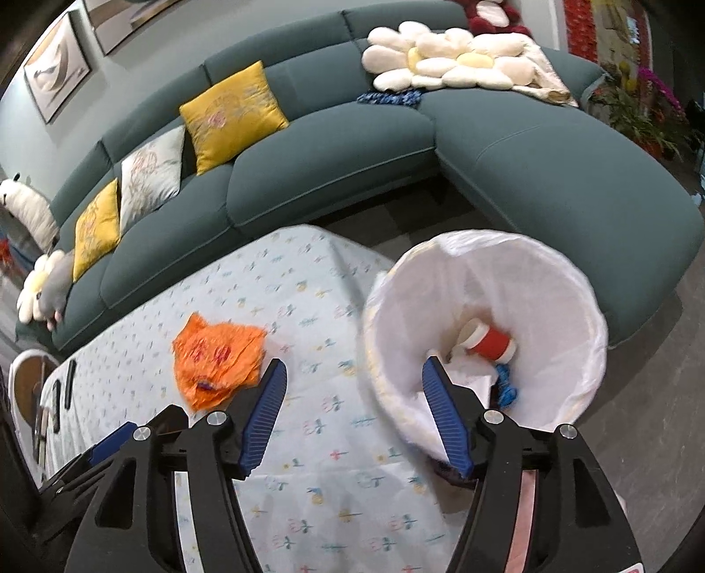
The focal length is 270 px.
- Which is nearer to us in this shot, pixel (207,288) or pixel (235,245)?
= pixel (207,288)
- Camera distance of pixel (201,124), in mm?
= 834
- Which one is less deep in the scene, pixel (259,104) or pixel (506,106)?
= pixel (506,106)
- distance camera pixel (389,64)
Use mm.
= 871
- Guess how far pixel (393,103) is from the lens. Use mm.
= 786
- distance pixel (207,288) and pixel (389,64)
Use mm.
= 1178
